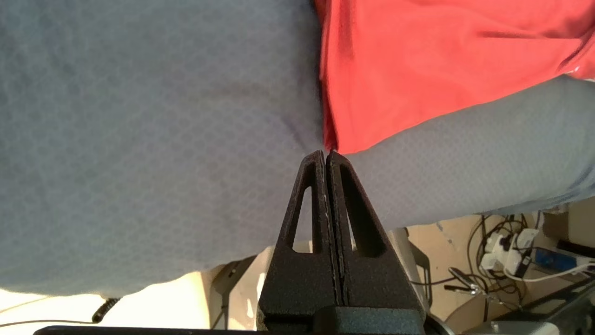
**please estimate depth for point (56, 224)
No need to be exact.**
17 centimetres

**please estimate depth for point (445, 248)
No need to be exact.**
110 centimetres

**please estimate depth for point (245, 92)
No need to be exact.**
19 centimetres

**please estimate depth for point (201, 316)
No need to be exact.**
72 centimetres

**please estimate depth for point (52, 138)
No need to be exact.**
15 centimetres

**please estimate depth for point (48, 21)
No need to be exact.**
15 centimetres

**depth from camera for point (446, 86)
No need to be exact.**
23 centimetres

